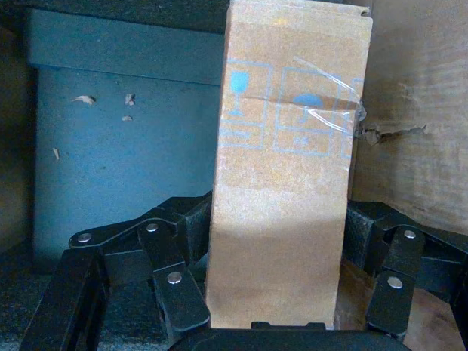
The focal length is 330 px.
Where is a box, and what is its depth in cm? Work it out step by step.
Pixel: (298, 41)
Endpoints: (217, 159), (348, 173)
Size in the image = √((348 - 217)² + (173 - 159)²) = 132 px
Actual size ≈ 4.9 cm
Distance from the camera = focal length × actual size / size in the image = 330 × 4.9 / 132 = 12.3 cm
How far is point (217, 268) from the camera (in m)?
0.122
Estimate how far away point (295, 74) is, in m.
0.119
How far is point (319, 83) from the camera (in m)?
0.119
